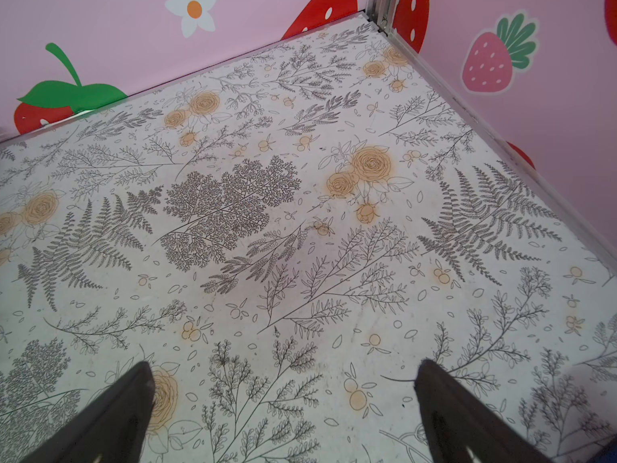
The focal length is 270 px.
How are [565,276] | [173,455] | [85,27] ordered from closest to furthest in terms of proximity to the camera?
[173,455] → [565,276] → [85,27]

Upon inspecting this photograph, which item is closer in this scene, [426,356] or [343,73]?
[426,356]

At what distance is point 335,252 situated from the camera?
25.3cm

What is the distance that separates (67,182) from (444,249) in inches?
15.91

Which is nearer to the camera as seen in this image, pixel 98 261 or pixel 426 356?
pixel 426 356

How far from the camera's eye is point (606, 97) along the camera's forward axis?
25.1cm

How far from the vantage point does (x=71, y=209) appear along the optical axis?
0.273 metres

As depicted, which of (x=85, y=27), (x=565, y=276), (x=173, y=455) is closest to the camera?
(x=173, y=455)

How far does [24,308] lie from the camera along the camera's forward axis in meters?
0.232

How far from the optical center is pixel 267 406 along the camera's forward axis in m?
0.205

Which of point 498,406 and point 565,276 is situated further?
point 565,276

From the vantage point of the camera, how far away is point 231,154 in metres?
0.298

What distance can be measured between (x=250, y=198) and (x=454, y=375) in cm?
22.2

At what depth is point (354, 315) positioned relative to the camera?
0.231 metres

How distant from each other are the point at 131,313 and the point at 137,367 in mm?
179

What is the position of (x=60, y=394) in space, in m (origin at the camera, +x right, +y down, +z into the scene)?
(-0.200, 0.123, 0.206)

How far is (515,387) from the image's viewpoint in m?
0.212

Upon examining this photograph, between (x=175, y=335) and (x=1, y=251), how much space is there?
0.216m

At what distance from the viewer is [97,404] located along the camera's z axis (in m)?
0.070

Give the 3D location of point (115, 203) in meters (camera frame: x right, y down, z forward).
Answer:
(-0.209, -0.028, 0.275)

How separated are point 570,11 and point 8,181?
23.38 inches

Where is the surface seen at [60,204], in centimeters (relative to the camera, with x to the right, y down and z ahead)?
(-27.4, -2.7, 27.5)

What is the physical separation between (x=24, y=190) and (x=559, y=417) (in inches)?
20.82
